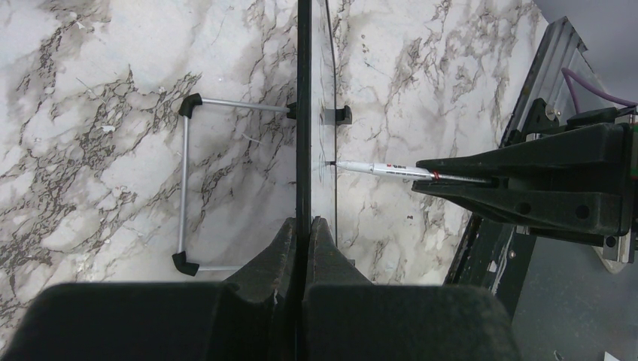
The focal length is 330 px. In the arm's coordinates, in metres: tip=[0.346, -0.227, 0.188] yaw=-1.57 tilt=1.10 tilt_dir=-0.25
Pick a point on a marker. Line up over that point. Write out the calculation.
Marker: at (411, 173)
Spot straight below the gripper: (231, 232)
Gap right in the image ~ 0.109 m
Gap up in the image ~ 0.044 m
Image right, in the arm's axes = (cos(yaw), sin(yaw)) = (cos(-1.57), sin(-1.57)) = (0.001, -1.000)
Image up, in the arm's axes = (-sin(yaw), cos(yaw)) = (1.000, 0.001)
Move = gap right * image right + gap up * image up = 0.109 * (0.001, -1.000) + 0.044 * (1.000, 0.001) = (0.044, -0.109) m
New position = tip + move = (0.346, -0.227) + (0.044, -0.109) = (0.390, -0.336) m
Length of the move = sqrt(0.044**2 + (-0.109)**2) = 0.118 m
Lined up before the move (within 0.02 m)? 0.118 >= 0.02, so no
